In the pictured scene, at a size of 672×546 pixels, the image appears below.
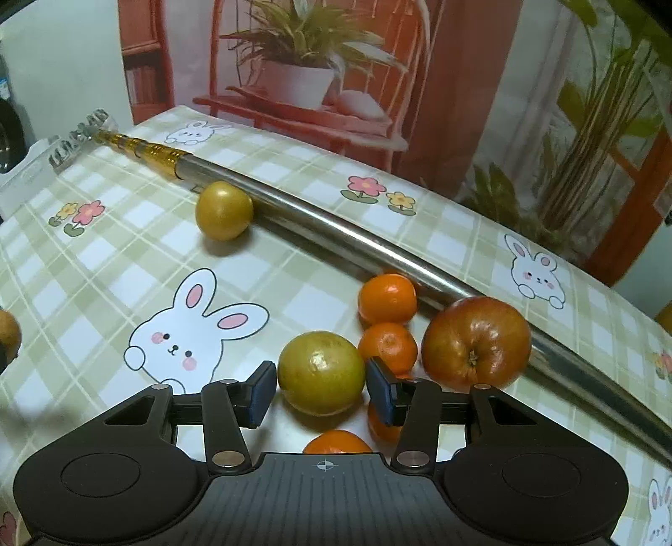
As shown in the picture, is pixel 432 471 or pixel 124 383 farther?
pixel 124 383

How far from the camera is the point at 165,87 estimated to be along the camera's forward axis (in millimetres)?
561

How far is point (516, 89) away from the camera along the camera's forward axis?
324 mm

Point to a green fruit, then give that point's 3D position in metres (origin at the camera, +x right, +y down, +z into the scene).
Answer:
(321, 372), at (0.000, 0.035, 0.139)

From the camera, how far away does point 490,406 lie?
0.247ft

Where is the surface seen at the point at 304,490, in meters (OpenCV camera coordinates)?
(-0.003, 0.034, 0.047)

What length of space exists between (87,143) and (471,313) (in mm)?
579

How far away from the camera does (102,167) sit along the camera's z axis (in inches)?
12.41

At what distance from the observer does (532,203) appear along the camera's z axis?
0.439m

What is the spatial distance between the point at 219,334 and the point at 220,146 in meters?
0.268

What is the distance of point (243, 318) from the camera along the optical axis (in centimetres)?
20.9

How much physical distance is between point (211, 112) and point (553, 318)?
717 mm

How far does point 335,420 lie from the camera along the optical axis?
173mm

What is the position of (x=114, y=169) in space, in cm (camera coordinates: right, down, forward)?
(-26.5, -15.9, 31.2)

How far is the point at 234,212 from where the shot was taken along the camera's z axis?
0.732ft

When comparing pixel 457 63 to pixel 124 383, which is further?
pixel 457 63

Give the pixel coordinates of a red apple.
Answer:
(477, 342)

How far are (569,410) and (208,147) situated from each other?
470mm
